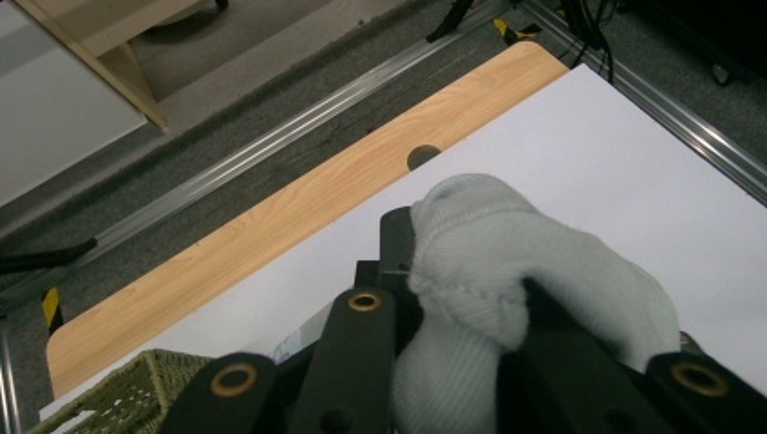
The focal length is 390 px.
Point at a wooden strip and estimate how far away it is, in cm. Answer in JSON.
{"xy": [272, 235], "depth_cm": 51.8}
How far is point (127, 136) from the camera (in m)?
1.342
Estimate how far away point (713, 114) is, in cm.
115.6
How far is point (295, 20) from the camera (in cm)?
149.3
